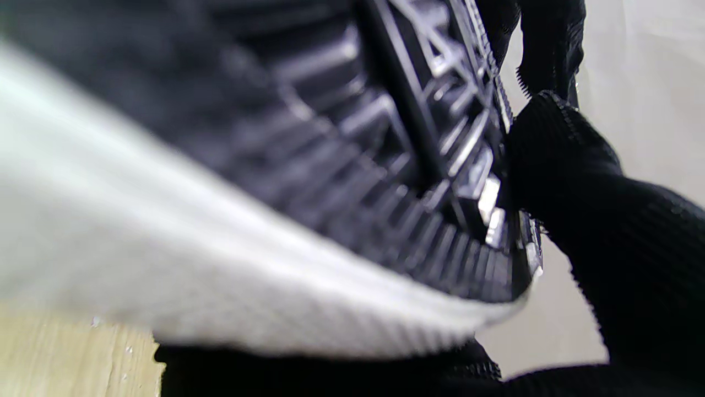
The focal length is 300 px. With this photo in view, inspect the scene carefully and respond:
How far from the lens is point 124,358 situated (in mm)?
178

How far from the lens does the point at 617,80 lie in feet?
1.628

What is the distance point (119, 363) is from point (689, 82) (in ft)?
2.578

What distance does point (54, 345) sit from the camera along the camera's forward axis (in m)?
0.144

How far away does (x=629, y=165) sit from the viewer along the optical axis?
0.456 meters

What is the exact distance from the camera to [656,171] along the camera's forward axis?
44.3 centimetres

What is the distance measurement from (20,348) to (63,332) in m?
0.019

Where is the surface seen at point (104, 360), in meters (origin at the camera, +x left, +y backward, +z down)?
(0.143, -0.166, 0.092)

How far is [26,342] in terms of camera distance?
0.437ft

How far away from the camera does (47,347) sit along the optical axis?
14.1cm

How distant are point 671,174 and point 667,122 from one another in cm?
8.8

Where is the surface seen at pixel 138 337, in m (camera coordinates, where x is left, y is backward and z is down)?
(0.141, -0.190, 0.090)

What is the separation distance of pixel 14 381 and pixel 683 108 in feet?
2.518

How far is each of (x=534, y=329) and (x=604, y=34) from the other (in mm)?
518

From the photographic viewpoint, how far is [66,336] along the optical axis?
5.89 inches

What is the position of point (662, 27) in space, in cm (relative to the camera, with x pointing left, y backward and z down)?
(-52.0, -50.4, -29.0)

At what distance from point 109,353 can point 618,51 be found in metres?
0.758

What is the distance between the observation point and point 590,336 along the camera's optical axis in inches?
16.26
